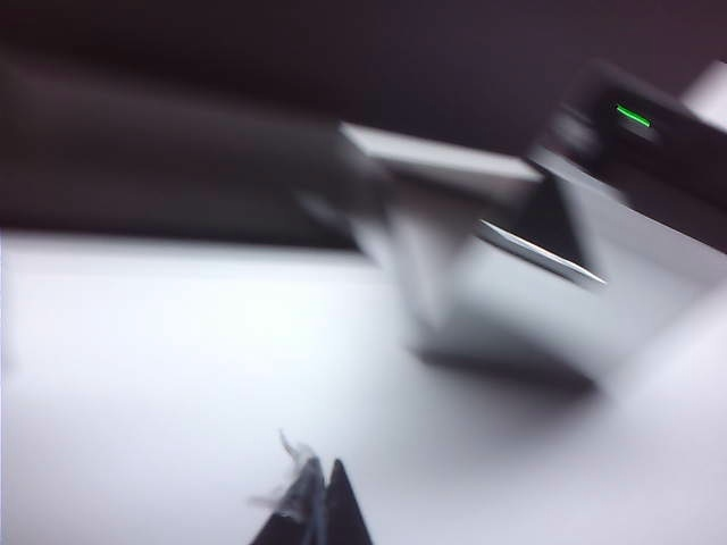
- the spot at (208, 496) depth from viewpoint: 286 millimeters.
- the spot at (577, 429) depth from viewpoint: 422 millimeters.
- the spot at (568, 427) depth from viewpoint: 420 millimeters.
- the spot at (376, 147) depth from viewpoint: 544 millimeters.
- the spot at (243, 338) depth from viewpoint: 352 millimeters.
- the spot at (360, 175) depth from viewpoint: 514 millimeters.
